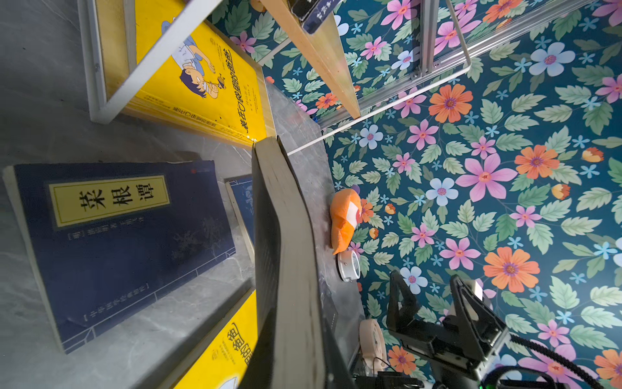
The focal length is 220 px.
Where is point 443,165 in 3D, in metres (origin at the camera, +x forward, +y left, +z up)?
(0.718, -0.480, 0.098)

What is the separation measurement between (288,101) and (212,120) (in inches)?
16.43

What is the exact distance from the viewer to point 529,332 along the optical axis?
605 millimetres

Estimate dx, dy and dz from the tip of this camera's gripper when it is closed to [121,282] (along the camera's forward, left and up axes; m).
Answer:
(0.099, 0.156, -0.020)

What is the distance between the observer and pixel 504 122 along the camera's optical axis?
2.120 ft

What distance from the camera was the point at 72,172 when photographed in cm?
17.1

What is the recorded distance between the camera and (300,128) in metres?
0.678

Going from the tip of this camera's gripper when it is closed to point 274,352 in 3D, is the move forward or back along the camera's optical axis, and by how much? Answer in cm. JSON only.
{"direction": "back", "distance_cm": 2.9}

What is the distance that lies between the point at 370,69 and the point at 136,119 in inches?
26.28

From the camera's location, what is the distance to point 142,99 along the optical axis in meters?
0.217

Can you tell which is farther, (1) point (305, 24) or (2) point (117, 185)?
(2) point (117, 185)

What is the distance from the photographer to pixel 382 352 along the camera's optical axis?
2.233 feet

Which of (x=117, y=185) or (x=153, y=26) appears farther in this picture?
(x=153, y=26)

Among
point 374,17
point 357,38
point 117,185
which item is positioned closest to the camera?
point 117,185

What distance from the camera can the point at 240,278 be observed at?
32.6 centimetres

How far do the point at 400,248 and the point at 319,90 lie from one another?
587mm

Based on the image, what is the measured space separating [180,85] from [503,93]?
0.870m

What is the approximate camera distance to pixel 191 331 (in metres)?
0.246

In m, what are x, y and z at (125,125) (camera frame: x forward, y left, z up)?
(0.239, 0.190, 0.073)

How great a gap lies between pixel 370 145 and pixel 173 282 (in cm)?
77.9

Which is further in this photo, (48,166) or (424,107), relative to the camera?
(424,107)

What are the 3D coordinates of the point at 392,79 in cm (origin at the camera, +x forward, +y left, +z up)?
(76.5, -33.4, 38.7)

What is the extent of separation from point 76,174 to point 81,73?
11.4 cm

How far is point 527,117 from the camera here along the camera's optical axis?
0.623 metres

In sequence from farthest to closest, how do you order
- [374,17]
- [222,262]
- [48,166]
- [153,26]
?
[374,17], [222,262], [153,26], [48,166]

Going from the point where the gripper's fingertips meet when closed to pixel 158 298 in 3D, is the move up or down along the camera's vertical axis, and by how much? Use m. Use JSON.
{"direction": "down", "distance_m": 0.044}

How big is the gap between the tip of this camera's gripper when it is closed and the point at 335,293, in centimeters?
55.2
